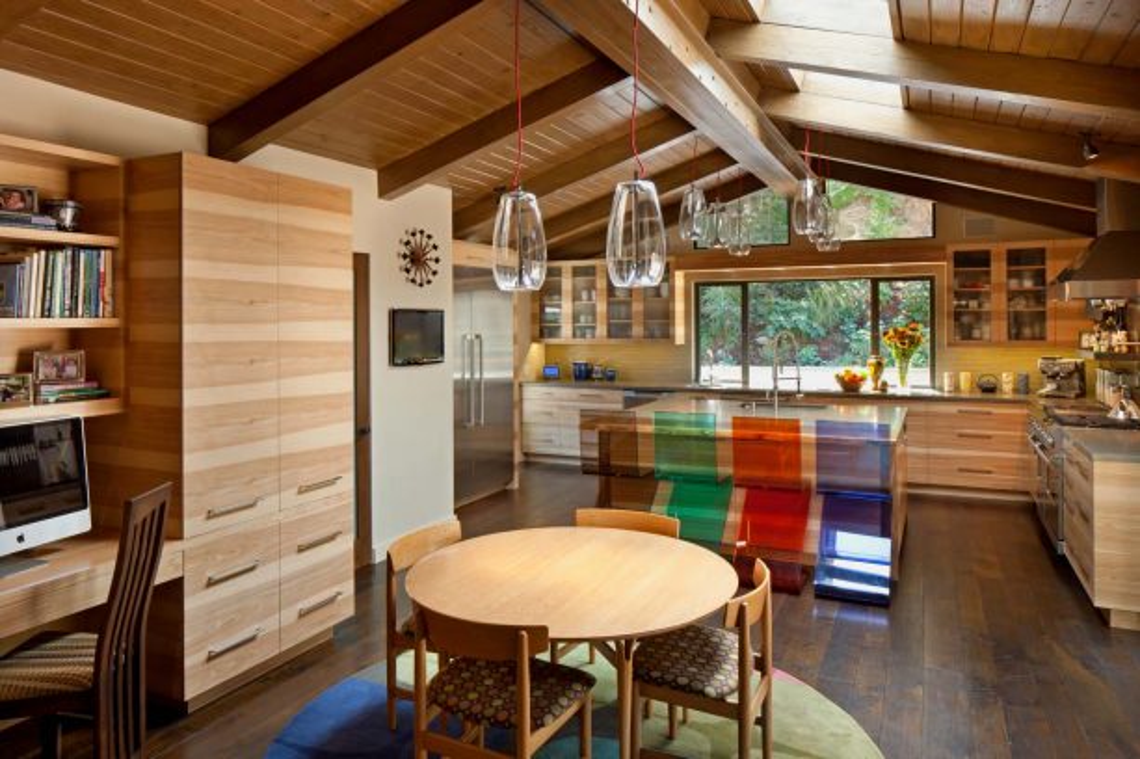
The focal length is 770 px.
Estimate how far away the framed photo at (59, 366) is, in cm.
314.3
